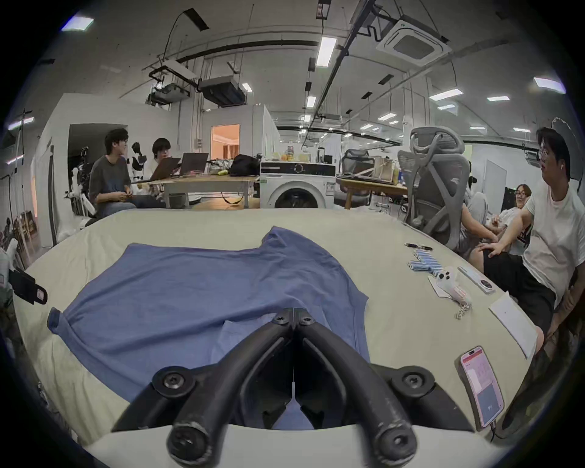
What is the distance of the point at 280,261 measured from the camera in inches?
16.04

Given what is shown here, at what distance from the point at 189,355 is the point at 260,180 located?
1234 mm

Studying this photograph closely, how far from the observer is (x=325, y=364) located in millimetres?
60

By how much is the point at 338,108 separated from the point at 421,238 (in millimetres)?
8662

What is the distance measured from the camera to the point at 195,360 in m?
0.170

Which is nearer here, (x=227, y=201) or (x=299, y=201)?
(x=299, y=201)

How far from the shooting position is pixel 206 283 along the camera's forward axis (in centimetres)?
32.5

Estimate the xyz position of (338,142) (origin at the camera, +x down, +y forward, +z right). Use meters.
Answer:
(-4.203, 7.029, 2.095)

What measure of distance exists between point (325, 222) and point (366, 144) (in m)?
8.444

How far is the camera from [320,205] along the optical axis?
4.464 feet

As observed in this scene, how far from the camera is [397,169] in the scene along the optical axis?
4.075 feet

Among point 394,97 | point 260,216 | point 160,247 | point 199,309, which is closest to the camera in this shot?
point 199,309

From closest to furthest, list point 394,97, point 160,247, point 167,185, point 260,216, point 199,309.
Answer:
point 199,309 < point 160,247 < point 260,216 < point 167,185 < point 394,97

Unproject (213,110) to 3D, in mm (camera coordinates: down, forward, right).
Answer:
(-4475, 4816, -2864)

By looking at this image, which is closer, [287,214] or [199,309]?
[199,309]

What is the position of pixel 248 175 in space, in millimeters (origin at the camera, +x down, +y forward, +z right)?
(-436, 1211, -328)

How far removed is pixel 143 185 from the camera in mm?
955

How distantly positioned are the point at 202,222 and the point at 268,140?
6.557 m

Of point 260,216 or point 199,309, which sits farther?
point 260,216

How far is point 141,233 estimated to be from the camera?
21.78 inches

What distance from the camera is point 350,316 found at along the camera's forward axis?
0.269 meters

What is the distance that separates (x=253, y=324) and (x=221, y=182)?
1.159 m

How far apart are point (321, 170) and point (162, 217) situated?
1.117m
